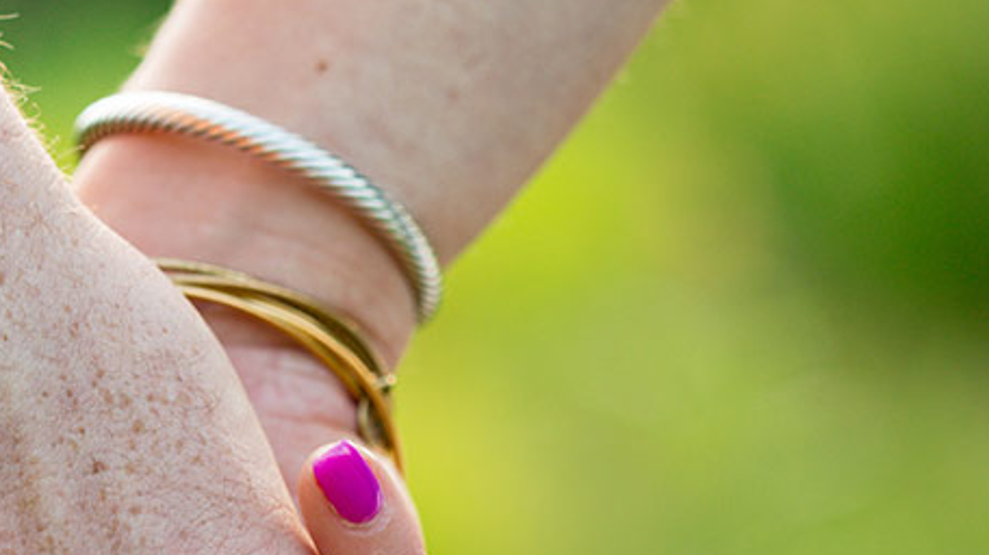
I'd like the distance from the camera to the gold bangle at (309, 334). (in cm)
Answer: Roughly 39.2 cm from the viewpoint.
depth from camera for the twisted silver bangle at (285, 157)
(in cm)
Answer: I'd estimate 39.1 cm.
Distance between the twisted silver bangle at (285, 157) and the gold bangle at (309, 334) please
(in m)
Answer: My estimate is 0.023 m.
